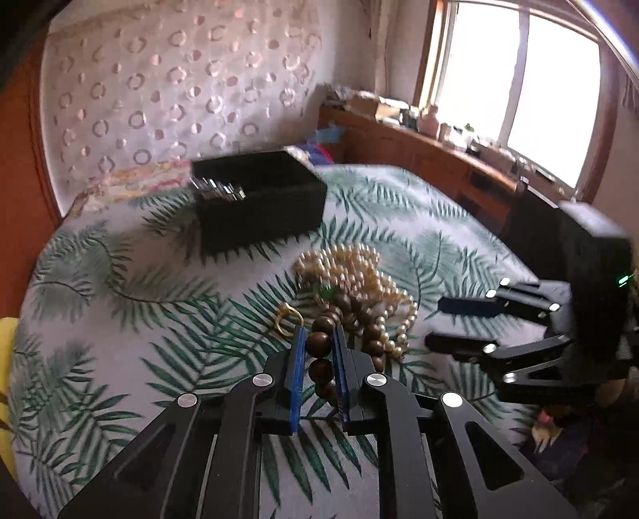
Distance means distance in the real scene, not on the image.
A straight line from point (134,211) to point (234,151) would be 188.8 cm long.
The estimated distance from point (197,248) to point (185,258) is 1.8 cm.
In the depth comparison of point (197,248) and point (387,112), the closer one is point (197,248).
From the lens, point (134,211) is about 26.2 cm away.
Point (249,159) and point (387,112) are 167.5 cm apart.
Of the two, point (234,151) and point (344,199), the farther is point (234,151).
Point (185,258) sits 21.4 cm from the camera.
